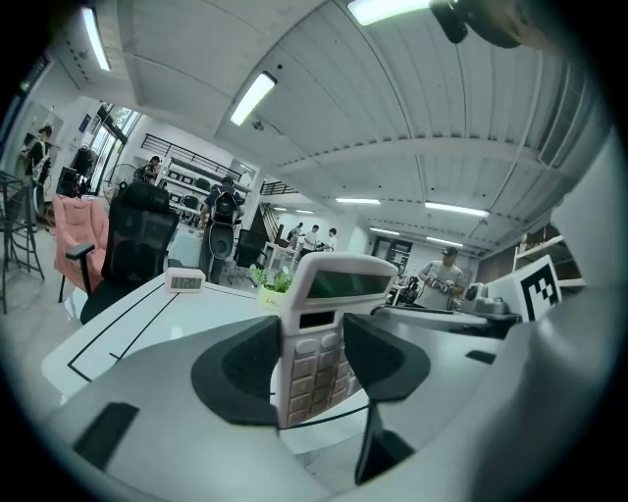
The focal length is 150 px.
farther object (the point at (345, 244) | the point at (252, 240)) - The point at (345, 244)
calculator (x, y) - (324, 324)
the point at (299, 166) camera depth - 325 centimetres
